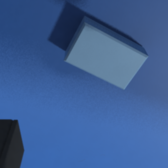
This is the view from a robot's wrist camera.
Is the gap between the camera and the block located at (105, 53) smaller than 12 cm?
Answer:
no
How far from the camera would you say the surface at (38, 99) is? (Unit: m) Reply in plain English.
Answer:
The surface at (38, 99) has a depth from the camera of 0.200 m.
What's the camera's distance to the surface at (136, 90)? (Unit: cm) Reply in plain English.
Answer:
From the viewpoint of this photo, the surface at (136, 90) is 19.5 cm away.
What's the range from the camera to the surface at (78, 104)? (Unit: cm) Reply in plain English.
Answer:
Along the camera's viewing axis, the surface at (78, 104) is 20.2 cm out.
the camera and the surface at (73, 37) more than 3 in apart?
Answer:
yes
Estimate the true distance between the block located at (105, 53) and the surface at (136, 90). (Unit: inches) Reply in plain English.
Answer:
As the crow flies, the block located at (105, 53) to the surface at (136, 90) is 2.0 in.
